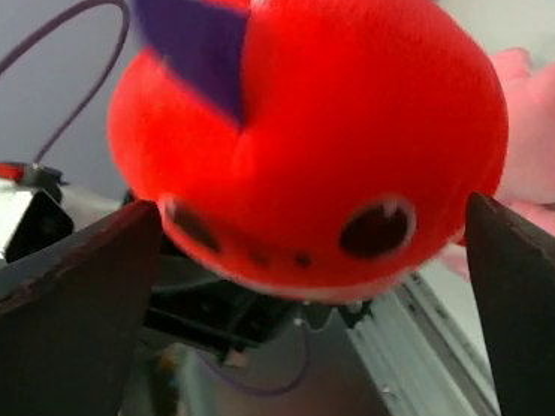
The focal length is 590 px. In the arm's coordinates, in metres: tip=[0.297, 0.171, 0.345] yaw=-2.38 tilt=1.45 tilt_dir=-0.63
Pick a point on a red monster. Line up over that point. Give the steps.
Red monster: at (307, 115)
Spot straight below the gripper: (311, 207)
Gap right in the picture ~ 0.017 m
Gap up in the picture ~ 0.016 m
Picture right, in the arm's axes = (cos(yaw), sin(yaw)) = (cos(-2.38), sin(-2.38)) = (-0.724, -0.690)
Picture up, in the arm's axes = (-sin(yaw), cos(yaw)) = (0.690, -0.724)
Move = gap right * picture right + gap up * picture up = 0.017 * (-0.724, -0.690) + 0.016 * (0.690, -0.724) = (-0.001, -0.023) m
New position = tip + move = (0.297, 0.171) + (-0.001, -0.023) = (0.296, 0.148) m
Length of the move = sqrt((-0.001)**2 + (-0.023)**2) = 0.023 m
Already lined up (within 0.02 m)? 0.023 >= 0.02, so no
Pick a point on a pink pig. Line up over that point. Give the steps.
Pink pig: at (549, 156)
Spot straight below the gripper: (311, 207)
Gap right in the picture ~ -0.112 m, ignoring height (the point only appears right of the landing spot because of the viewpoint)
Gap up in the picture ~ 0.119 m
Picture right, in the arm's axes = (cos(yaw), sin(yaw)) = (cos(-2.38), sin(-2.38)) = (-0.724, -0.690)
Picture up, in the arm's axes = (-sin(yaw), cos(yaw)) = (0.690, -0.724)
Move = gap right * picture right + gap up * picture up = -0.112 * (-0.724, -0.690) + 0.119 * (0.690, -0.724) = (0.163, -0.009) m
New position = tip + move = (0.297, 0.171) + (0.163, -0.009) = (0.460, 0.162) m
Length of the move = sqrt(0.163**2 + (-0.009)**2) = 0.163 m
Already lined up (within 0.02 m)? 0.163 >= 0.02, so no
